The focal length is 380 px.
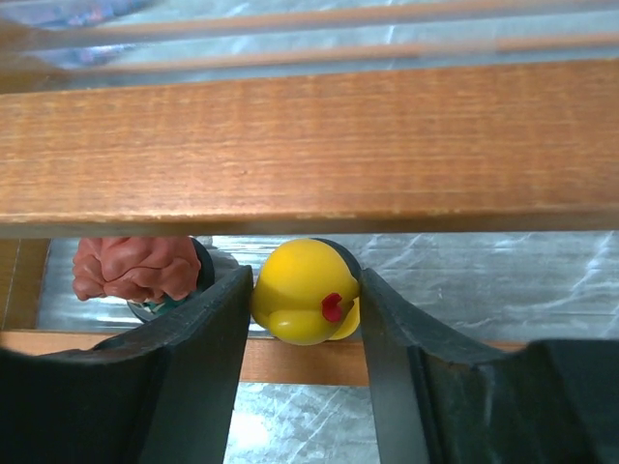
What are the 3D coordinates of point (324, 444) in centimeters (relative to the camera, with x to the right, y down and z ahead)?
(0.4, 10.4, 18.4)

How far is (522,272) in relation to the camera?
190mm

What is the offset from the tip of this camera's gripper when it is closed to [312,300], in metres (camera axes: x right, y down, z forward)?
(0.004, 0.004, -0.027)

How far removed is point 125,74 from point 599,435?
0.284 m

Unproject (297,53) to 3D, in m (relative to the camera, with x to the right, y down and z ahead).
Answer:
(-0.012, -0.109, 0.233)

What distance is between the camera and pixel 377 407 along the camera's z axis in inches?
4.03

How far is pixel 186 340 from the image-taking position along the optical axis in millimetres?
80

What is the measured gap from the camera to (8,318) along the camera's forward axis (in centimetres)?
19.4

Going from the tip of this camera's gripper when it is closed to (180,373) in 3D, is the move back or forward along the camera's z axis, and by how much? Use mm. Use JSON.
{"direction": "back", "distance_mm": 74}

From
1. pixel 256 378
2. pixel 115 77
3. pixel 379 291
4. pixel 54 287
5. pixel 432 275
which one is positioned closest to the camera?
pixel 379 291

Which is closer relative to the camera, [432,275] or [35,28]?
[432,275]

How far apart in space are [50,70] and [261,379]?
0.757 ft

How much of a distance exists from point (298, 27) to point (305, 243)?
0.546 feet

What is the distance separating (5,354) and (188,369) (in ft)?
0.143

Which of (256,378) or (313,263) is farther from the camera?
(256,378)

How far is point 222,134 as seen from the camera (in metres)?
0.048

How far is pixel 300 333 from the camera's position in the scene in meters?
0.121

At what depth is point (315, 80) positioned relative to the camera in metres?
0.049

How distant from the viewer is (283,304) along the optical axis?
0.402 feet

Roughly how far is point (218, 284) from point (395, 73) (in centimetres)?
9.4

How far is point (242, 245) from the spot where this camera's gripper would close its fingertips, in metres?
0.072

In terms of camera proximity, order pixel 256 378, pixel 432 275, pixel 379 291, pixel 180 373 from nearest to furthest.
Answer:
pixel 180 373
pixel 379 291
pixel 256 378
pixel 432 275

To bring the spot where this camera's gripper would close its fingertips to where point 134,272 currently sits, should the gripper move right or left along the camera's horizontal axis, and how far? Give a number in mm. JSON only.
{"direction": "left", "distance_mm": 61}

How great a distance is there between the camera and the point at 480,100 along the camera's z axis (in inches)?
1.76

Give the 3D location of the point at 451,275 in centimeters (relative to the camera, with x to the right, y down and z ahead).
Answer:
(6.9, 2.3, 19.4)

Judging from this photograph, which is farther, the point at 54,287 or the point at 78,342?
the point at 54,287

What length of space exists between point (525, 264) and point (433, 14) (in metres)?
0.156
